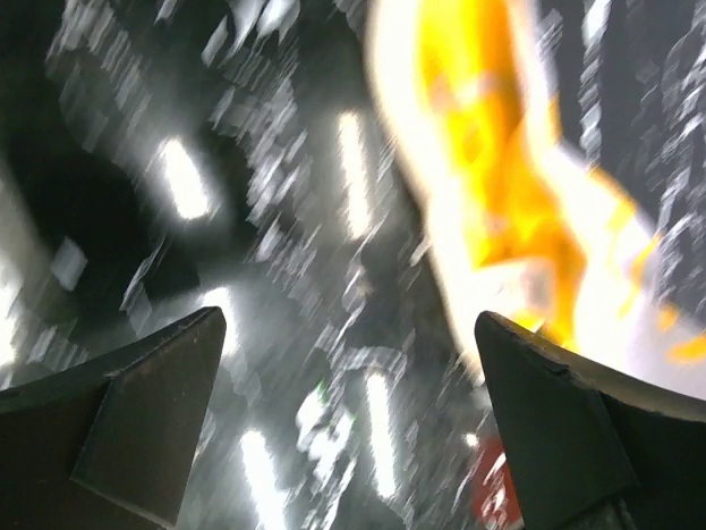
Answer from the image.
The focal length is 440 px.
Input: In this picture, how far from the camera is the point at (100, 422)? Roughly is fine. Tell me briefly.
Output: Looking through the camera, the point at (100, 422) is about 8 cm away.
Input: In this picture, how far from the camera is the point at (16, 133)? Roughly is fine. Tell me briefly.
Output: Looking through the camera, the point at (16, 133) is about 13 cm away.
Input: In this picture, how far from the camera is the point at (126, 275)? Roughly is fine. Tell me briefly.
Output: Looking through the camera, the point at (126, 275) is about 15 cm away.
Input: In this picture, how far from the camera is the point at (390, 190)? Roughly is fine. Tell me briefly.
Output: Looking through the camera, the point at (390, 190) is about 19 cm away.
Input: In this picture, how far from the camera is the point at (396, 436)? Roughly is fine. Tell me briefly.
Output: Looking through the camera, the point at (396, 436) is about 25 cm away.
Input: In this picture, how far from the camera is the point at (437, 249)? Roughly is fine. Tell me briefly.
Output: Looking through the camera, the point at (437, 249) is about 22 cm away.
